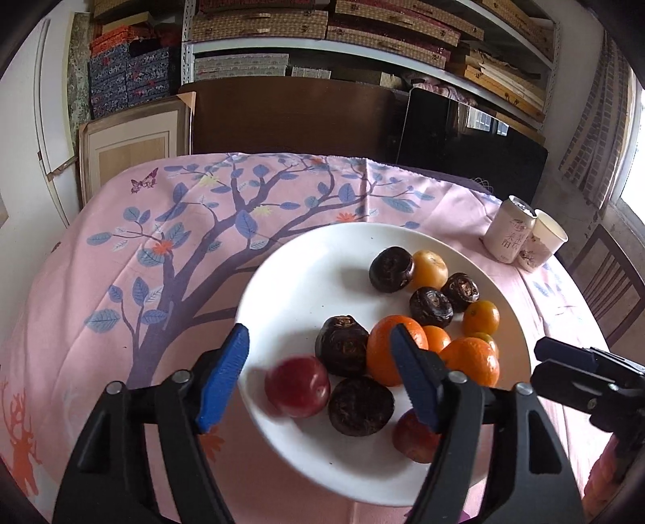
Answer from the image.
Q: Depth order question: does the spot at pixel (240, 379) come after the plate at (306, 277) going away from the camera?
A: No.
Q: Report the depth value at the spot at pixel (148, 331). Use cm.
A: Around 17.0 cm.
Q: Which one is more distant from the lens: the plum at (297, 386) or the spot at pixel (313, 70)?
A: My answer is the spot at pixel (313, 70).
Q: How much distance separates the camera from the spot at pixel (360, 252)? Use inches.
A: 9.8 in.
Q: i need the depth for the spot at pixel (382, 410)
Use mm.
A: Estimated at 127 mm.
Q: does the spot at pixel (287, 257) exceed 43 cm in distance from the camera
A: No.
